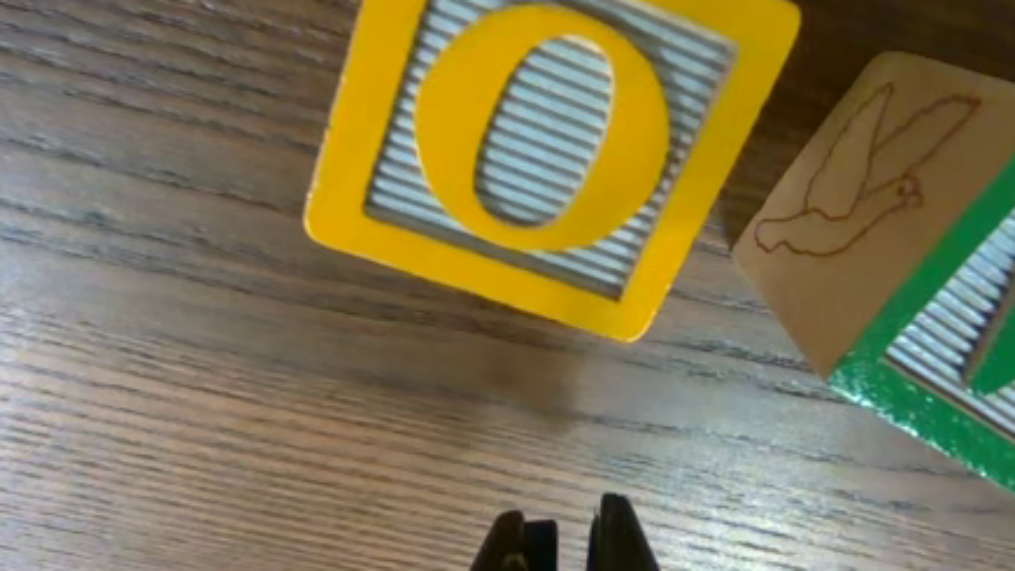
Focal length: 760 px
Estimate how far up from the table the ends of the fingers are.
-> 0.015 m
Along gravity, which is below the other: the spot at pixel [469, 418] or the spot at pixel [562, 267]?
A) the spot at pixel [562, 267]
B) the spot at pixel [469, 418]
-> B)
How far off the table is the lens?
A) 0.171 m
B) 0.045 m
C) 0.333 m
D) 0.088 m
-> D)
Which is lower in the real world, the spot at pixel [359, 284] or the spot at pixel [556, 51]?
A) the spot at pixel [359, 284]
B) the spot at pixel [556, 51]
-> A)
